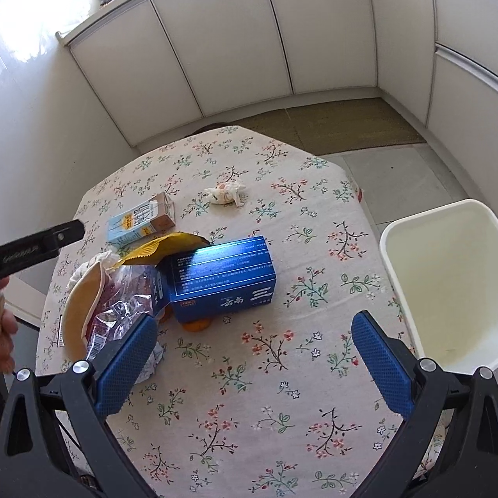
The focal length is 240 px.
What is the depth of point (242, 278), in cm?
23.0
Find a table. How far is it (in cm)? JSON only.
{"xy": [259, 381], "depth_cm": 21.8}
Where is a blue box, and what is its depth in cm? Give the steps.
Position in the image: (220, 280)
Opposite edges: (152, 296), (273, 266)
Size in pixels = sqrt((273 - 152)^2 + (296 - 266)^2) = 125 px
Real size: about 12.7 cm
Depth = focal length * real size / size in pixels = 240 * 12.7 / 125 = 24.4 cm
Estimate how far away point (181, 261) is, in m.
0.236
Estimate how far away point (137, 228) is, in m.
0.339
